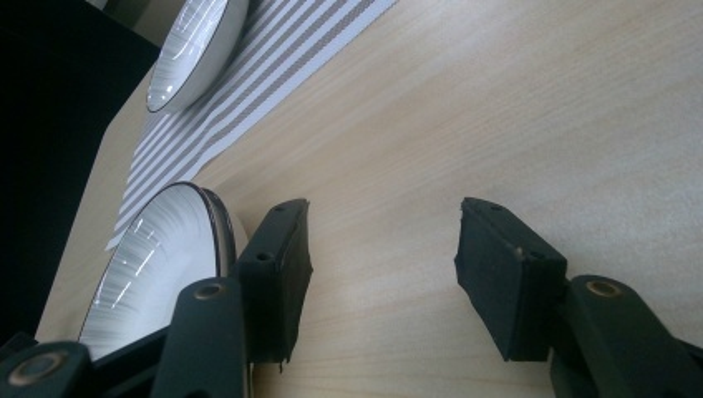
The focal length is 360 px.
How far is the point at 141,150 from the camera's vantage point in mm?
479

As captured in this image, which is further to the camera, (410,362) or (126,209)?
(126,209)

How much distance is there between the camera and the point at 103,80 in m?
1.370

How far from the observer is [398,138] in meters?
0.166

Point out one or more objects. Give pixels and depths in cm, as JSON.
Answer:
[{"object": "grey striped placemat", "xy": [274, 67], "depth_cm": 27.9}]

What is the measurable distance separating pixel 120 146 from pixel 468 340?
0.638 meters

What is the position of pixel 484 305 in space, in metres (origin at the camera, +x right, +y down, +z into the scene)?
(0.031, 0.025, 0.084)

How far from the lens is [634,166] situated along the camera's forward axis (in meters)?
0.101

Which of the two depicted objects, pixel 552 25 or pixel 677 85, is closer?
pixel 677 85

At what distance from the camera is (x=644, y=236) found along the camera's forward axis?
0.310 ft

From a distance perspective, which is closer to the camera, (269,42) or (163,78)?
(269,42)

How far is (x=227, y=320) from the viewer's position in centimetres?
6.0

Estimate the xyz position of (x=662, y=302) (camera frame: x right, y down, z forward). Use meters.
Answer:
(0.077, 0.026, 0.088)

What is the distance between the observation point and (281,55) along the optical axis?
27.8cm

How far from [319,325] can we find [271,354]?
87 millimetres

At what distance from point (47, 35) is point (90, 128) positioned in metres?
0.339

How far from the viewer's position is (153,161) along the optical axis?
0.425 metres

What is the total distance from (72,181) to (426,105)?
161.3cm
